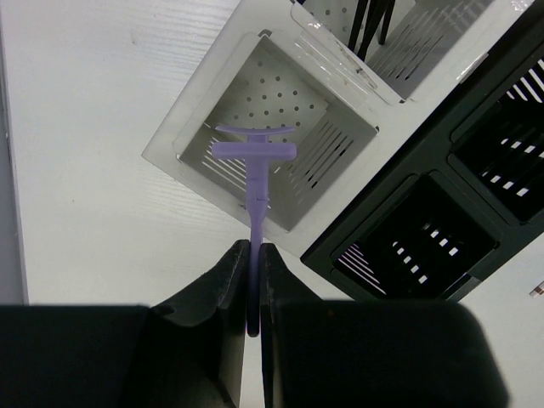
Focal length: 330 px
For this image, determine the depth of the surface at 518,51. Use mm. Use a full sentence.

Looking through the camera, the surface at 518,51 is about 158 millimeters away.

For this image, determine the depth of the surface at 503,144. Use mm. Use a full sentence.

Looking through the camera, the surface at 503,144 is about 248 millimeters away.

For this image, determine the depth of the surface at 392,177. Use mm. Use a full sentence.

Looking through the camera, the surface at 392,177 is about 181 millimeters away.

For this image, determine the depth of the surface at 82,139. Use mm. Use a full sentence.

Looking through the camera, the surface at 82,139 is about 291 millimeters away.

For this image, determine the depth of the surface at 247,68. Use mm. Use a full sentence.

Looking through the camera, the surface at 247,68 is about 250 millimeters away.

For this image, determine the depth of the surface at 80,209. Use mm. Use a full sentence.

Looking through the camera, the surface at 80,209 is about 318 millimeters away.

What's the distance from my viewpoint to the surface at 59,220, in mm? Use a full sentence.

The surface at 59,220 is at a depth of 321 millimeters.

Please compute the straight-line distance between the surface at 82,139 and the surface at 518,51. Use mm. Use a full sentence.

The distance from the surface at 82,139 to the surface at 518,51 is 315 millimeters.

